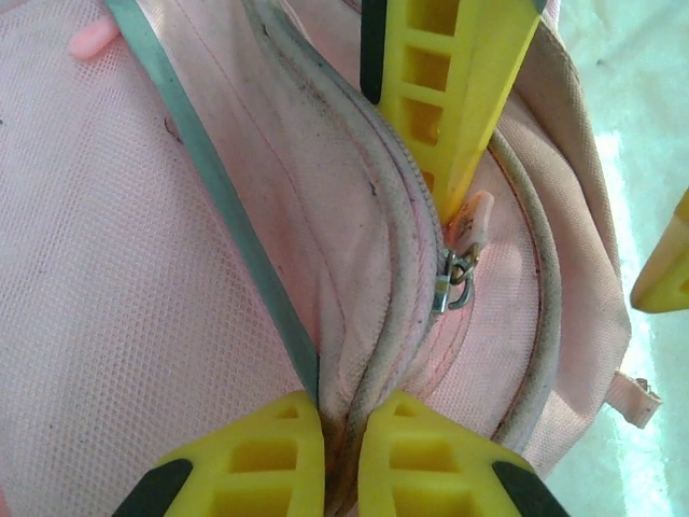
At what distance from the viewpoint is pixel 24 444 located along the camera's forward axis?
108mm

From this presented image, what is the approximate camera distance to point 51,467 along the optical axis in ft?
0.350

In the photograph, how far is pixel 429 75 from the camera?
85 millimetres

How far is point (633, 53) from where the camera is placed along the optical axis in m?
0.206

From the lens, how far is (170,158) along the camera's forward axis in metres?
0.124

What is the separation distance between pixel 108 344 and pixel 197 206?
44mm

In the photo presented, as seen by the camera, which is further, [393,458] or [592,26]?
[592,26]

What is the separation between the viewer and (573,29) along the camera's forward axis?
0.707 feet

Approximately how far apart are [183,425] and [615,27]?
0.261m

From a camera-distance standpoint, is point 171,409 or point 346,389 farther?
point 171,409

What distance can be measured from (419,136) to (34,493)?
0.129 metres

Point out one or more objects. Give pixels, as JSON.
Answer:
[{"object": "metal zipper slider", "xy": [454, 278]}]

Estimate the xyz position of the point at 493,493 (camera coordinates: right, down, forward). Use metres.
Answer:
(0.021, 0.031, 0.057)

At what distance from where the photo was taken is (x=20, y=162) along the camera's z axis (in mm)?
130

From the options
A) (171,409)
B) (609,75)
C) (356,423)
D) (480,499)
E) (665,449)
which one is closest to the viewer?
(480,499)

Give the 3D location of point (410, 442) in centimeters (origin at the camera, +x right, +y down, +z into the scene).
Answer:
(1.3, 3.1, 7.2)

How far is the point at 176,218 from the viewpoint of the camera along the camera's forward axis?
12.0cm

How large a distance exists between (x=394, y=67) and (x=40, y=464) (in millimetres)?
129
